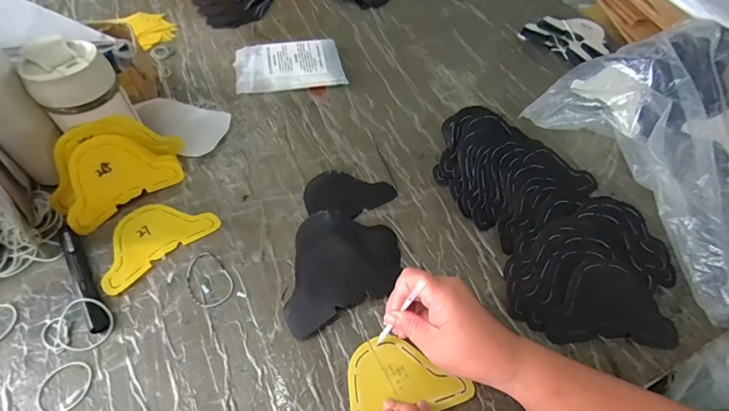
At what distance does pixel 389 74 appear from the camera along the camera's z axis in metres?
0.64

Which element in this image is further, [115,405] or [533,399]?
[115,405]

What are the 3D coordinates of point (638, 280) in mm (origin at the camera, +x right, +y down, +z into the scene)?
(314, 86, 428)

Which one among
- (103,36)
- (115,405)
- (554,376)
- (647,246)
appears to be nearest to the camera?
(554,376)

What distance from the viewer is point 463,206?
1.577 ft

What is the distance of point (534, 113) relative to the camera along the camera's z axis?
585 mm

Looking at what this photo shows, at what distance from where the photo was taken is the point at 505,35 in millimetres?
706

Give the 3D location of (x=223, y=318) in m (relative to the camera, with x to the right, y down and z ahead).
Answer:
(-0.152, 0.121, 0.402)

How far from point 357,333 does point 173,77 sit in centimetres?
50.4

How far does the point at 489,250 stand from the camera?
0.46 m

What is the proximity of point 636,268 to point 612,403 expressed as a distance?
0.676 ft

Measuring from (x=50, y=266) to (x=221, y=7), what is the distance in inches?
20.88

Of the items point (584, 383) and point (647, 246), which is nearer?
point (584, 383)

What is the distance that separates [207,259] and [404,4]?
0.62m

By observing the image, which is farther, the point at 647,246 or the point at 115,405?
the point at 647,246

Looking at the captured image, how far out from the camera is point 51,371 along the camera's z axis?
1.191 ft

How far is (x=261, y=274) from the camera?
1.421 ft

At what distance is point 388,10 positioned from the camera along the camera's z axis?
74.0cm

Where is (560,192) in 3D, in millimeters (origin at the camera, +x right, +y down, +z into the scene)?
(256, -18, 488)

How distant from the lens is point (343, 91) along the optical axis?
24.15 inches

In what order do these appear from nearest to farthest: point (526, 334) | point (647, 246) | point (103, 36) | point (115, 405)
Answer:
point (115, 405) < point (526, 334) < point (647, 246) < point (103, 36)

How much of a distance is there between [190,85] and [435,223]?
44.4cm

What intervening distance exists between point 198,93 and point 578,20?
2.248 feet
